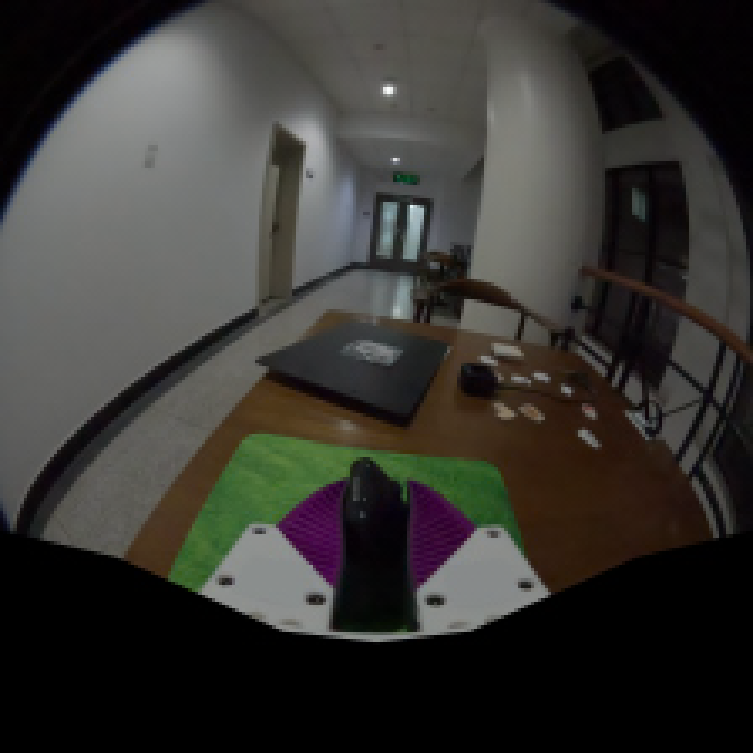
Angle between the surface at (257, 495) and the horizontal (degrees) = 0
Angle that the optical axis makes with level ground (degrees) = 27
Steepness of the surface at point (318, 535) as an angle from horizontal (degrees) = 20
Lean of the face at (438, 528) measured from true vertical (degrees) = 69
